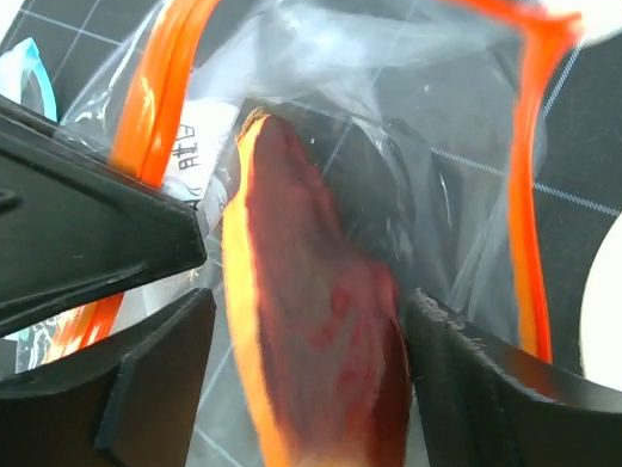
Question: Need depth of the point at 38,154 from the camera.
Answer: 8.2 centimeters

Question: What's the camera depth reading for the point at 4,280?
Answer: 8.6 centimeters

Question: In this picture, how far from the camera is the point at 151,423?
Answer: 9.4 centimeters

